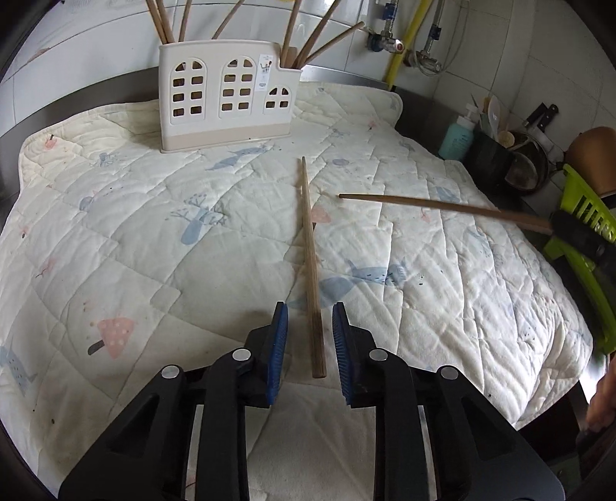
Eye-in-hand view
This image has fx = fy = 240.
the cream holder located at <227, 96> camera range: 233 mm
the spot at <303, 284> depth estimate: 150 mm
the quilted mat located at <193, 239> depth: 157 mm
